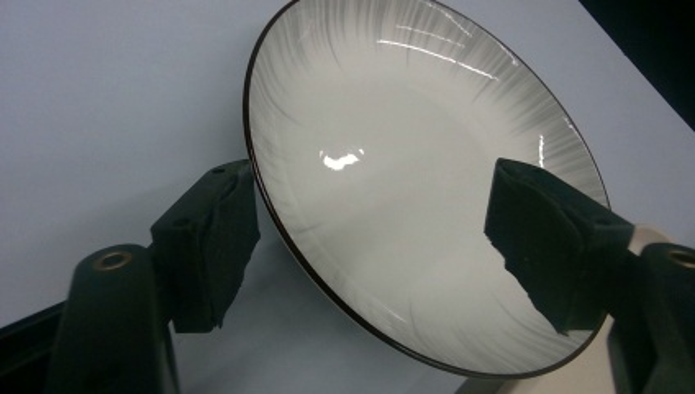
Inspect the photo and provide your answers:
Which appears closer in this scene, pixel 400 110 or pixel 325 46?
pixel 325 46

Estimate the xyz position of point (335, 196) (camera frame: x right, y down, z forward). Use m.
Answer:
(-0.004, 0.000, 0.152)

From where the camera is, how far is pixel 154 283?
6.5 centimetres

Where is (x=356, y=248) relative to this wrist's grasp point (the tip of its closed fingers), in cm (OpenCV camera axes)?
(-0.6, 1.5, 3.3)

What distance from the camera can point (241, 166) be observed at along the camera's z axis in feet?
0.313

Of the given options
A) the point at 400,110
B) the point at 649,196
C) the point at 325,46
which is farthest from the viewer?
the point at 649,196

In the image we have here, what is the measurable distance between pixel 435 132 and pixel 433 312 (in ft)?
0.323

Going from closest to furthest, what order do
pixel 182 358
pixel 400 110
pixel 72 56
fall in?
pixel 182 358 < pixel 72 56 < pixel 400 110

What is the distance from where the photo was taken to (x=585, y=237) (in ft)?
0.232

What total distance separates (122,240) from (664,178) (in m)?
0.379

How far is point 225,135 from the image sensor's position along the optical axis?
0.142 metres

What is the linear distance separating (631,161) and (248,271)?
309mm

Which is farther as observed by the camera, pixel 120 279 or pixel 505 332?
pixel 505 332

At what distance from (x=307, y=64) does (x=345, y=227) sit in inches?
2.94

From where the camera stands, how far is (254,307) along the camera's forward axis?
0.392ft

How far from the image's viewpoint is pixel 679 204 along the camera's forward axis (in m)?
0.281

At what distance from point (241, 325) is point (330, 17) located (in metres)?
0.134

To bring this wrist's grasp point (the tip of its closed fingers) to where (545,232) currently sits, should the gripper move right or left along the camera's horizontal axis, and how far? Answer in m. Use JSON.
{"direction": "right", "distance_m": 0.035}

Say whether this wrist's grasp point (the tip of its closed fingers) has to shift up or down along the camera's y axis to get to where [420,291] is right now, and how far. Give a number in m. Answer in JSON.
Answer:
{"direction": "down", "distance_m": 0.033}

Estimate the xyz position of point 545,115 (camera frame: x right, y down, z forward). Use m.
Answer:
(0.109, -0.044, 0.194)

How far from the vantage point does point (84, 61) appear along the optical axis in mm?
131

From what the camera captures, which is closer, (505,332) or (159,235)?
(159,235)

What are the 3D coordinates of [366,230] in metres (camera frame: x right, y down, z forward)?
(0.009, 0.015, 0.151)

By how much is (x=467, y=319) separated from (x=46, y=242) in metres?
0.153

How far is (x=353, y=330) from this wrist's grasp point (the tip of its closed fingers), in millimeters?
47

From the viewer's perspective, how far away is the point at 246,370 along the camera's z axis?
0.363 feet

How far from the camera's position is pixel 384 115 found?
18.5 cm
